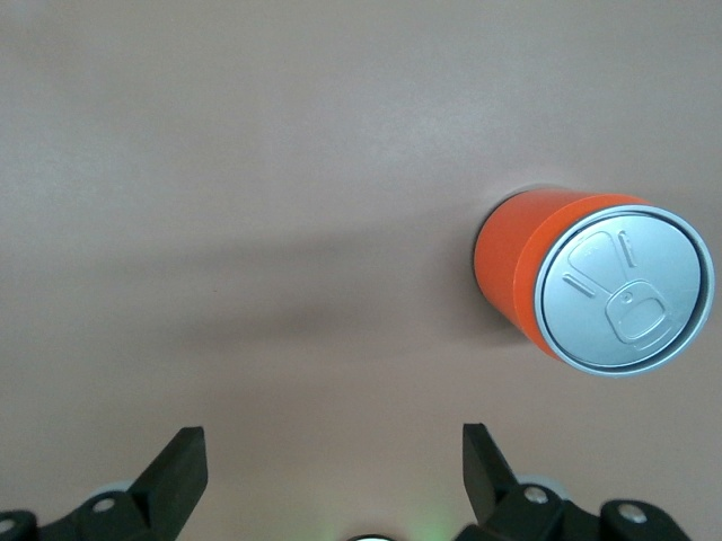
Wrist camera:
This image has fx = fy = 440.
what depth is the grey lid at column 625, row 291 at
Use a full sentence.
From the viewpoint of this photo, the grey lid at column 625, row 291 is 397 mm away.
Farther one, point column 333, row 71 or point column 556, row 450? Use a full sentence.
Between point column 333, row 71 and point column 556, row 450, the one lying at greater depth is point column 556, row 450.
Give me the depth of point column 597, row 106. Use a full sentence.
Point column 597, row 106 has a depth from the camera of 554 mm.
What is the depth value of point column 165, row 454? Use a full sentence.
Point column 165, row 454 appears at a camera distance of 145 mm.
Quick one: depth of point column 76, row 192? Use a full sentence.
As far as I can tell, point column 76, row 192 is 586 mm from the camera.
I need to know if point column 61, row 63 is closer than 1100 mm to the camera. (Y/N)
Y
